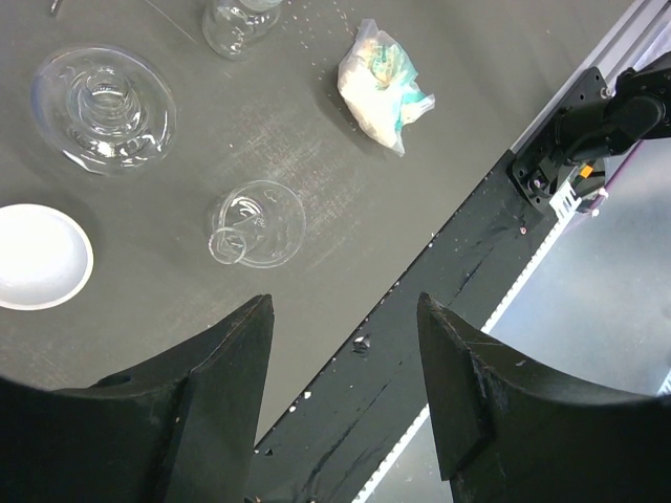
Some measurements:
- nearer item, the point at (26, 333) vs the point at (303, 52): the point at (26, 333)
- Euclidean distance the point at (26, 333) to the point at (155, 144): 0.15 m
- est. distance the point at (309, 274) to the point at (303, 52): 0.19 m
- range to the point at (155, 144): 0.25 m
- Distance (the point at (158, 436), the point at (259, 329)): 0.07 m
- sensor-to-point at (259, 329) distance: 0.13 m
